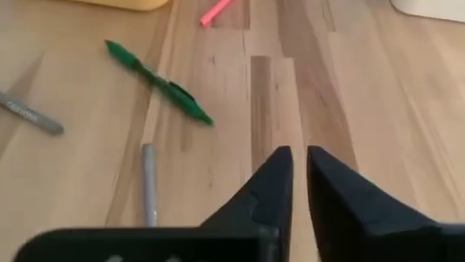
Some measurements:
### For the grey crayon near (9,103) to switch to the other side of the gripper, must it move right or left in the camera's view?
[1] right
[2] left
[1]

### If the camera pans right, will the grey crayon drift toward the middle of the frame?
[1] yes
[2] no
[2]

